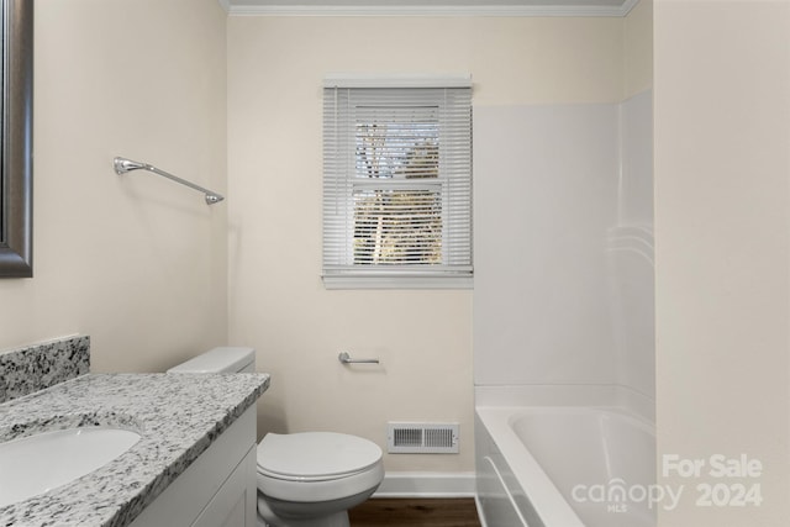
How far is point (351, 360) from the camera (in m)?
2.152
